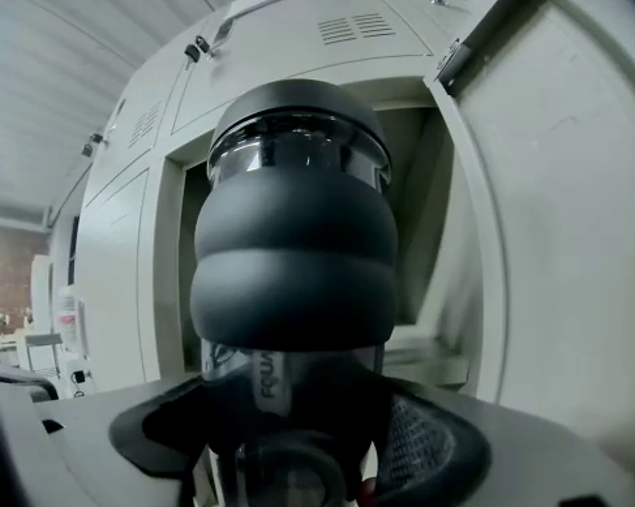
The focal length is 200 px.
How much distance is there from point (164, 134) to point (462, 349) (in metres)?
0.376

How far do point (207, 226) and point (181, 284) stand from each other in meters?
0.137

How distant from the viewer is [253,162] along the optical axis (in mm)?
76

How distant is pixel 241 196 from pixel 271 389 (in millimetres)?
72

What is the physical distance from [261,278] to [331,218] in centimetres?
3.2

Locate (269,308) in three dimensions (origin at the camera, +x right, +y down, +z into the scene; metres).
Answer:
(-0.015, 0.018, 0.060)

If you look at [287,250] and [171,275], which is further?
[171,275]

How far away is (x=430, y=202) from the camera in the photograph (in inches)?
8.55

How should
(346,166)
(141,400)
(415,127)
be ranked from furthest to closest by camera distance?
(415,127) → (346,166) → (141,400)

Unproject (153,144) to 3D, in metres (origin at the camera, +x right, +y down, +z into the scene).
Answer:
(-0.194, -0.142, 0.180)

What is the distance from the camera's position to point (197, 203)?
196mm

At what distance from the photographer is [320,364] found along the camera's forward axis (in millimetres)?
63

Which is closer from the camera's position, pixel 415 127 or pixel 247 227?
pixel 247 227

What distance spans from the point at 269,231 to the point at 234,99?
0.175 metres

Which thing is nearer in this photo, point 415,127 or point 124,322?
point 124,322

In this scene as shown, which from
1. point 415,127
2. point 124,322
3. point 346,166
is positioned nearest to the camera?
point 346,166

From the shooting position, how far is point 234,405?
2.40 inches

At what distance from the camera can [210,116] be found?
0.157m

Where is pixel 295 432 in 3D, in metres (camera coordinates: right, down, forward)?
(-0.007, 0.072, 0.060)

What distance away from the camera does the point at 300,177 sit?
0.069 meters

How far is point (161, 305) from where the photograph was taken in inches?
5.71

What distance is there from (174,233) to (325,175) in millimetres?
175

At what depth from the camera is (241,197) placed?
6.8 cm
